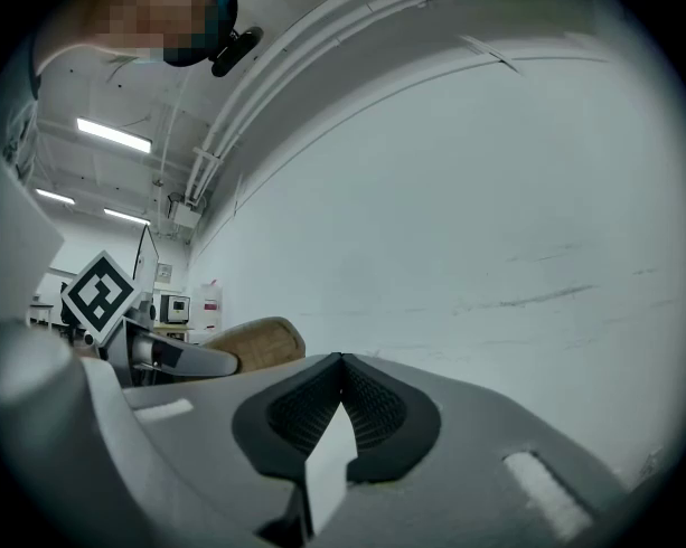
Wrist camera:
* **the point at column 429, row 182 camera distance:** 19 inches
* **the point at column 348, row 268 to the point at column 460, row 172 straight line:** 20 inches
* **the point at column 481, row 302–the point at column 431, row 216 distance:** 11 inches
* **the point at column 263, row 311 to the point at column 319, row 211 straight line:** 25 inches
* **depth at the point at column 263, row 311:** 36 inches
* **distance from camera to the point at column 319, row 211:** 30 inches
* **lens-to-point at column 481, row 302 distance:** 14 inches
